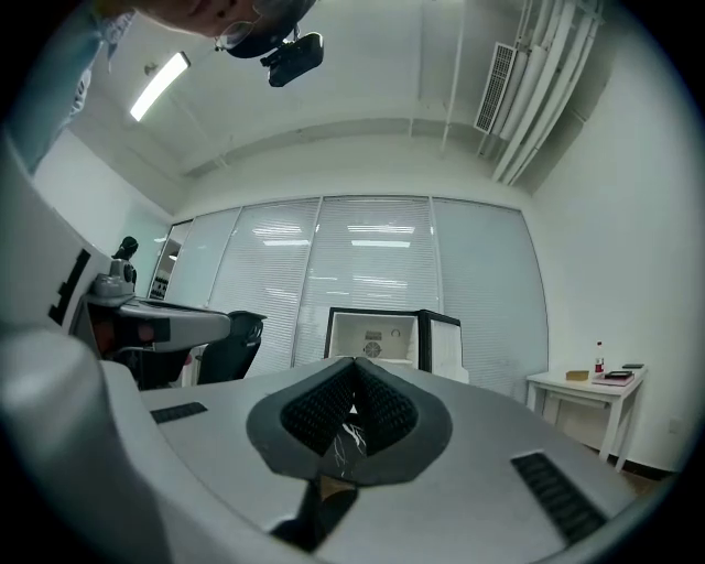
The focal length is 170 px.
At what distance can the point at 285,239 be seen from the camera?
5.280ft

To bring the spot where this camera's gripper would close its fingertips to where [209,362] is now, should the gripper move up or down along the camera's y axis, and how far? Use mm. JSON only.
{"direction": "down", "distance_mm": 333}

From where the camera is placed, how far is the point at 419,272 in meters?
1.286

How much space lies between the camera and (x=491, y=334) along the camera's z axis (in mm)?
1040

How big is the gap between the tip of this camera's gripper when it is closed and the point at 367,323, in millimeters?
827

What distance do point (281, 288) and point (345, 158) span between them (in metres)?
1.782

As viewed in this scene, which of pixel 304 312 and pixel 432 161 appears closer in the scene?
pixel 304 312

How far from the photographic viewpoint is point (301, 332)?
128.7 centimetres

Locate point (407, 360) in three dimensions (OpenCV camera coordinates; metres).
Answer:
(0.272, 0.410, 0.772)

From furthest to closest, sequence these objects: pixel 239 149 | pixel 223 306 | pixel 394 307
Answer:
pixel 239 149
pixel 223 306
pixel 394 307

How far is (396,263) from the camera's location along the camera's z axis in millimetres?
1343

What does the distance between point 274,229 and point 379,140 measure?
1861 mm

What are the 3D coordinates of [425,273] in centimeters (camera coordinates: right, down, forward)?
(58.1, -4.8, 127.3)

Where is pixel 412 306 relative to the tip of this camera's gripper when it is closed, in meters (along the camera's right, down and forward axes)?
(0.456, 0.152, 1.106)

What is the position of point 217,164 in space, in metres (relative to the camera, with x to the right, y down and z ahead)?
(-2.602, -2.210, 2.283)

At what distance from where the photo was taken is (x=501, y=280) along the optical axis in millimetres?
1144

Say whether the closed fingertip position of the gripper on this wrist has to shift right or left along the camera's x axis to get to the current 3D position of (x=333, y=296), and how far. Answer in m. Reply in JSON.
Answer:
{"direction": "left", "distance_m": 0.156}

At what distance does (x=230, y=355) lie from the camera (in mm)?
703

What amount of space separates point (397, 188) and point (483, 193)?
97.0 centimetres

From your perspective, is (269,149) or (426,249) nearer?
(426,249)

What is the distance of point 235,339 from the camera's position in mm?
729

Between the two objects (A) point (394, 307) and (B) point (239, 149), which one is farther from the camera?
(B) point (239, 149)

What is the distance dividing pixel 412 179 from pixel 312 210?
1145 millimetres

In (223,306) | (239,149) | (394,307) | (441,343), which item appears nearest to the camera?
(441,343)

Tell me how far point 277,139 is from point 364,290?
9.113 ft

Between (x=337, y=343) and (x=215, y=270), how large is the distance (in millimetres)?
1840

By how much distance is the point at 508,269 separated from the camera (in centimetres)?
115.9
